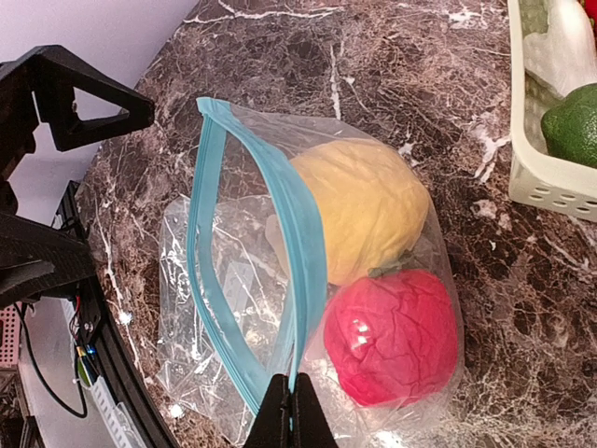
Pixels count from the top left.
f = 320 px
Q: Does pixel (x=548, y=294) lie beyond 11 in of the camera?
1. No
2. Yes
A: 1.
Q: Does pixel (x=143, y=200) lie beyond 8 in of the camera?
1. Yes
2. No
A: 1.
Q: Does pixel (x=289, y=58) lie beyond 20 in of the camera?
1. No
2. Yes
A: 1.
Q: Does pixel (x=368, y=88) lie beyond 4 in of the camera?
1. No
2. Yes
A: 2.
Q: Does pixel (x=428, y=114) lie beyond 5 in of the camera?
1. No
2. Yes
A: 2.
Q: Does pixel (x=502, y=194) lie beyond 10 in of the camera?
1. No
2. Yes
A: 1.
